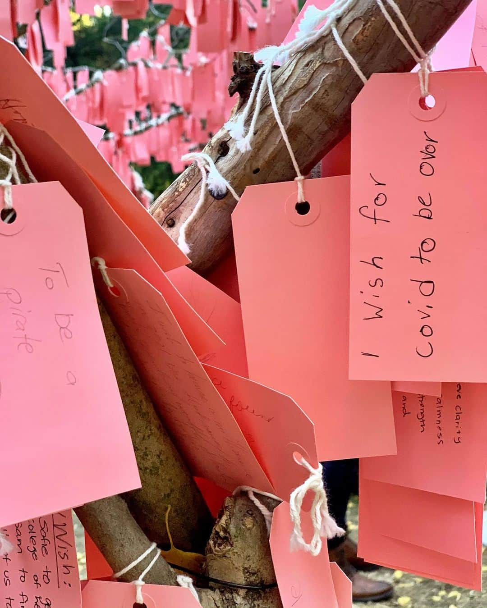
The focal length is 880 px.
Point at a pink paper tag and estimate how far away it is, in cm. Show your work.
Location: (307, 313)
Opposite edges: (270, 184), (346, 456)
Size in the image = √((346 - 270)² + (456 - 184)²) = 282 px
Real size ≈ 12.2 cm
Distance from the camera = focal length × real size / size in the image = 880 × 12.2 / 282 = 38.1 cm
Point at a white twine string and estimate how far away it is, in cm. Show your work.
Location: (213, 188)
Opposite edges: (185, 253), (211, 158)
Size in the image = √((211 - 185)² + (253 - 158)²) = 98 px
Real size ≈ 4.5 cm
Distance from the camera = focal length × real size / size in the image = 880 × 4.5 / 98 = 40.4 cm
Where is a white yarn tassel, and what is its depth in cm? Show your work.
Location: (315, 514)
Opposite edges: (301, 456), (314, 555)
Size in the image = √((314 - 301)² + (555 - 456)²) = 100 px
Real size ≈ 4.0 cm
Distance from the camera = focal length × real size / size in the image = 880 × 4.0 / 100 = 35.2 cm
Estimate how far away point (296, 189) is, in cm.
37.9
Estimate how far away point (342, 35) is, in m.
0.366
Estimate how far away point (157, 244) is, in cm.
35.4
